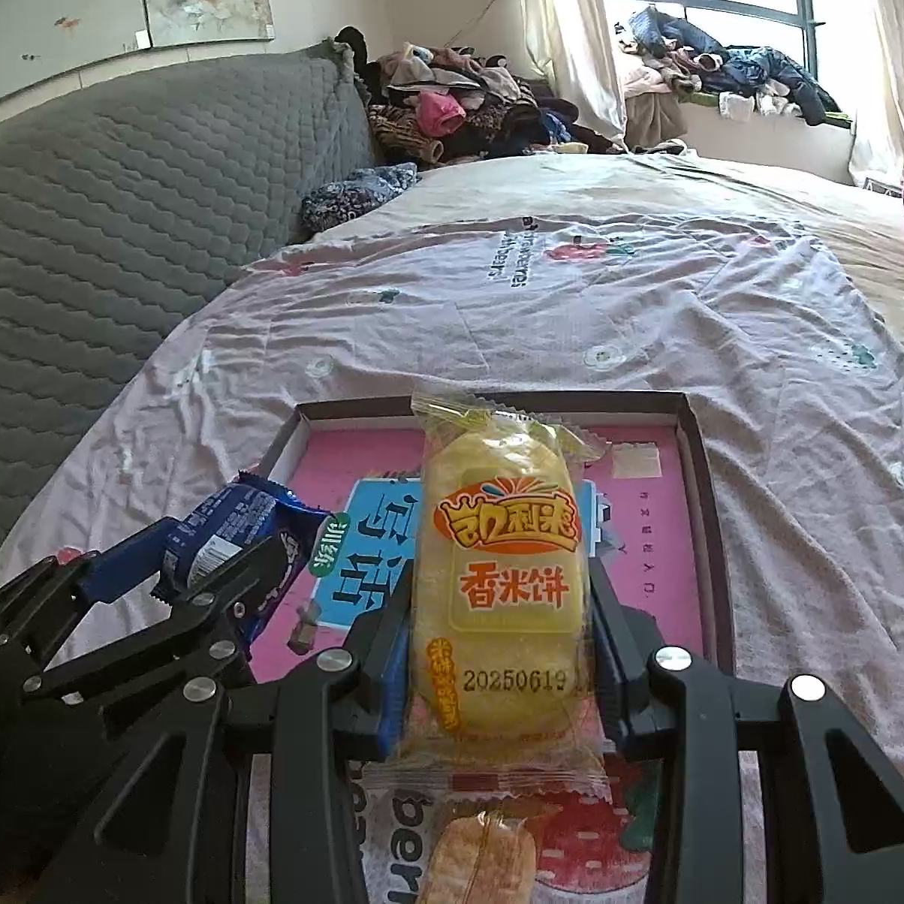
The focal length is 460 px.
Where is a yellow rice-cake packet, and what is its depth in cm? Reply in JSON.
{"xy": [499, 671], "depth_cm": 8.3}
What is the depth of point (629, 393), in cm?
30.6
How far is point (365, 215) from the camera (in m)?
0.941
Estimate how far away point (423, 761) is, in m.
0.081
